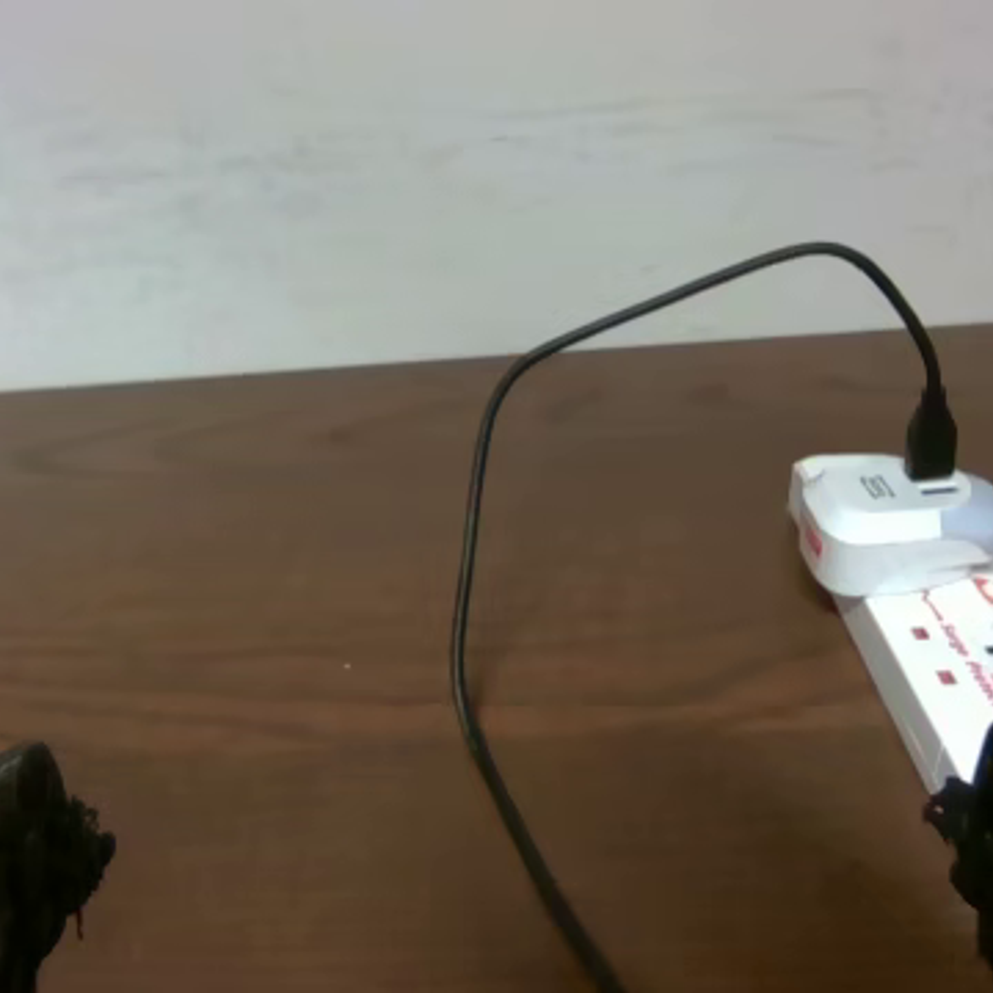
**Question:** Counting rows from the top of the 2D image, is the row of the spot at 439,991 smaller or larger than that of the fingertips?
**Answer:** larger

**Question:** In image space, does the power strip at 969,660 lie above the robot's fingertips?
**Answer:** yes

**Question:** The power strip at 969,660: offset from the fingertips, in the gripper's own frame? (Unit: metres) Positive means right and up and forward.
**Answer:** (0.16, -0.11, 0.18)

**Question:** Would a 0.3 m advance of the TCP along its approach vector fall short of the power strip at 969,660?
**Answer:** no

